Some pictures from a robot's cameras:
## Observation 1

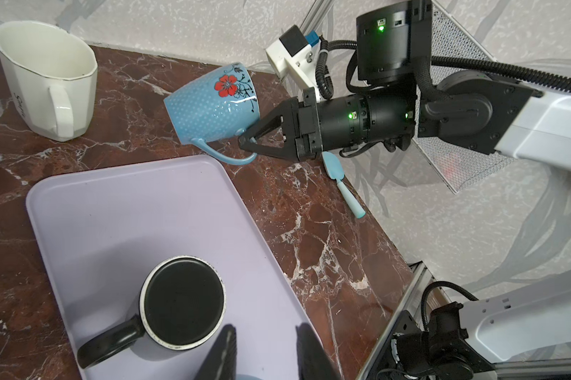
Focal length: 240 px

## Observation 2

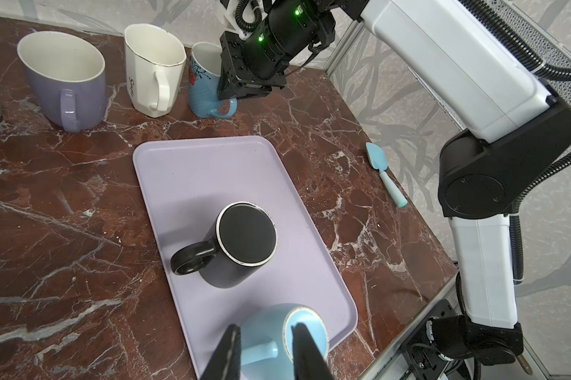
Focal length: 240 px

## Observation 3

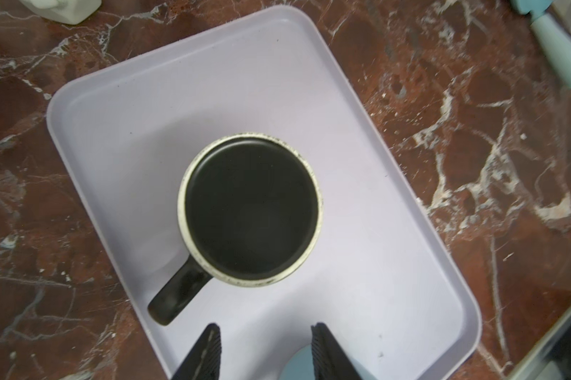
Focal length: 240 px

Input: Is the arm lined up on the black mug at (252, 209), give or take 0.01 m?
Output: No.
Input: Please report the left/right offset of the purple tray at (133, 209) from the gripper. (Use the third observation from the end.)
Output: 0.183 m left.
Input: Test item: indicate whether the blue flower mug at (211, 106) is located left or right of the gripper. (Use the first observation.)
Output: Left.
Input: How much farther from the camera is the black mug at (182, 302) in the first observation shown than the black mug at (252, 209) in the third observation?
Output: 0.091 m.
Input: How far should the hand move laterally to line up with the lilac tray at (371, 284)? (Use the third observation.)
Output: 0.104 m right.
